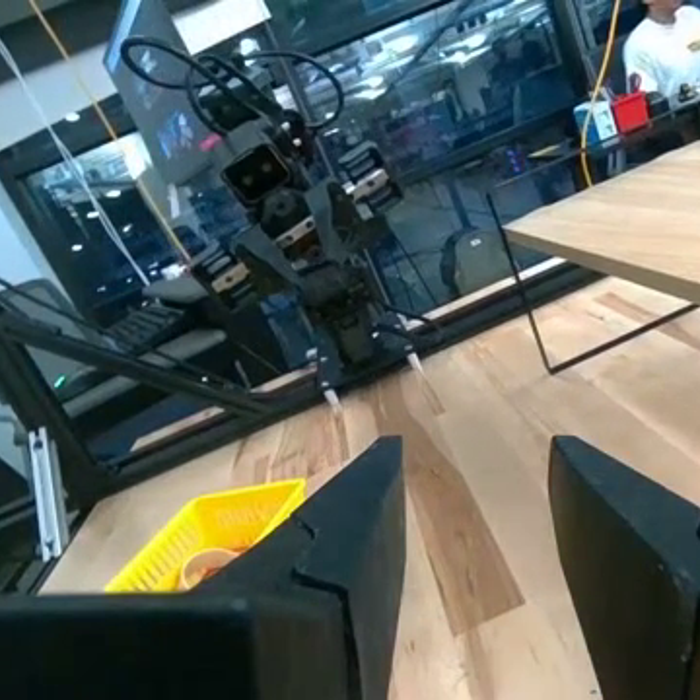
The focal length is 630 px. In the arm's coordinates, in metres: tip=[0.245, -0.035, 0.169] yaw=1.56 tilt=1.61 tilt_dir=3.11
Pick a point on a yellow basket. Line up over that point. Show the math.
Yellow basket: pixel (224, 522)
Spot straight below the gripper: below the image
Offset right in the image ≈ -0.239 m
Offset up in the image ≈ 0.320 m
Image right, in the arm's axes = (cos(yaw), sin(yaw)) = (cos(1.56), sin(1.56)) = (0.011, 1.000)
Image up, in the arm's axes = (-sin(yaw), cos(yaw)) = (-1.000, 0.011)
Move = offset right · image right + offset up · image up = -0.239 · (0.011, 1.000) + 0.320 · (-1.000, 0.011) = (-0.323, -0.235) m
New position = tip + move = (0.245, -0.035) + (-0.323, -0.235) = (-0.078, -0.270) m
Distance to move = √((-0.323)² + (-0.235)²) = 0.399 m
Lined up already (within 0.02 m)? 0.399 ≥ 0.02, so no
